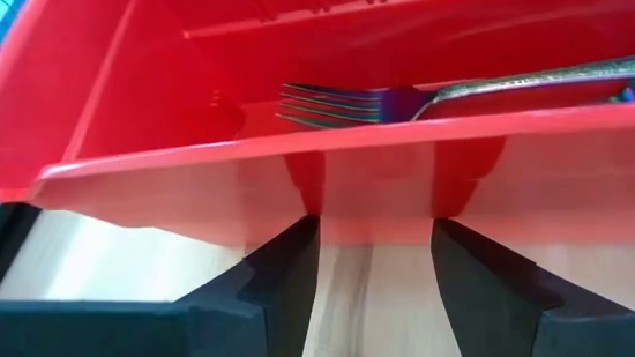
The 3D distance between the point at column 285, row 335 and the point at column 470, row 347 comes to 4.1 centimetres.
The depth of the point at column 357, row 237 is 14.3 centimetres.
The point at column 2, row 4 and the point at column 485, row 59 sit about 290.8 centimetres from each other.
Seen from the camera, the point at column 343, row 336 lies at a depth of 15.1 centimetres.
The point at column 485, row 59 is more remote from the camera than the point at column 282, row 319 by 8.8 centimetres.
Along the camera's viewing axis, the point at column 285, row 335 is 7.3 centimetres out.
